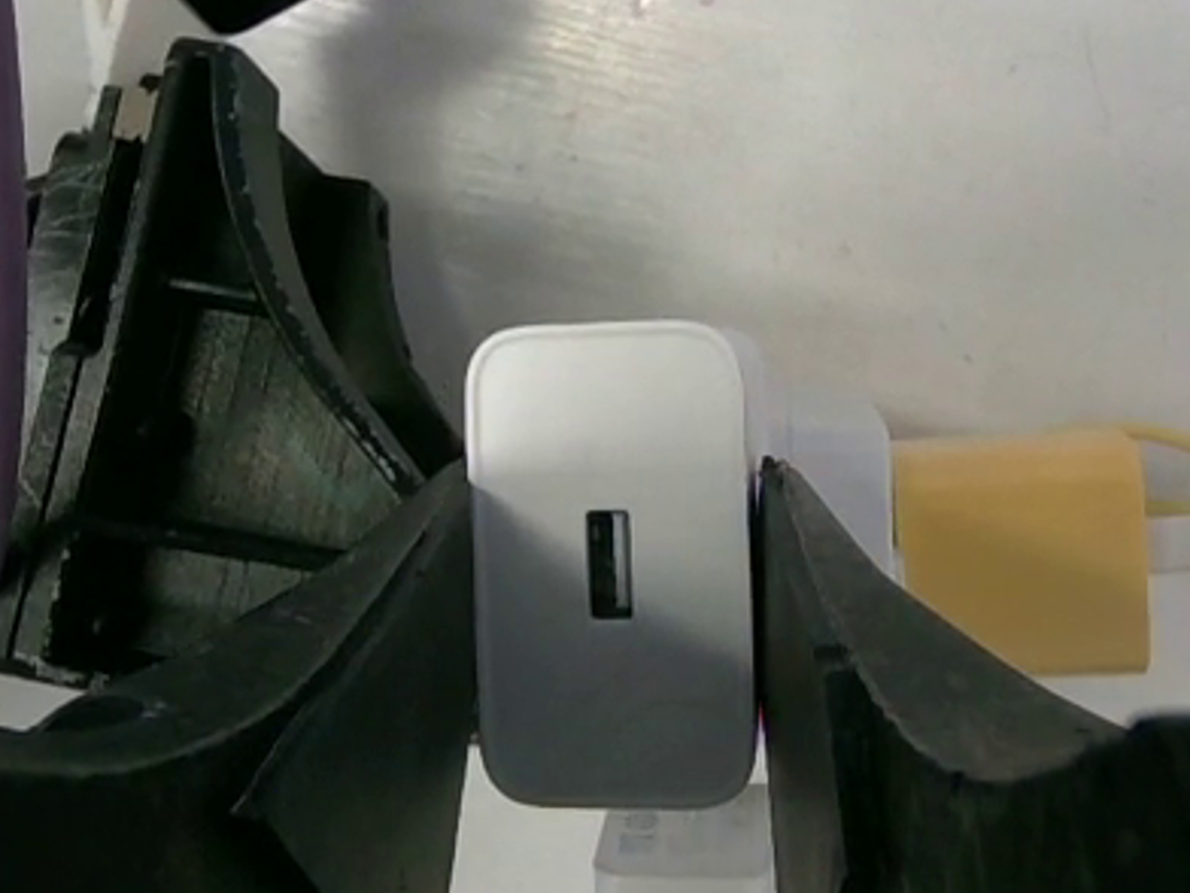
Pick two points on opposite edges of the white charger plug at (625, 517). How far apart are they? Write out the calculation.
Real span ≈ 5.2 cm
Edges: (625, 323), (625, 809)
Apparent span = 809 - 323 = 486 px
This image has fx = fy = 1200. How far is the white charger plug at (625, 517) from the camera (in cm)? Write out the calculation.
Depth = focal length · real span / apparent span = 1200 · 5.2 / 486 = 12.8 cm
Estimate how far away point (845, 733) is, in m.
0.075
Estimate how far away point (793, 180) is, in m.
0.278
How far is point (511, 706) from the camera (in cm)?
13.0
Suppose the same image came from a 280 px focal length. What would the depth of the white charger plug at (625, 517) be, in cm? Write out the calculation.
Depth = focal length · real span / apparent span = 280 · 5.2 / 486 = 3.0 cm
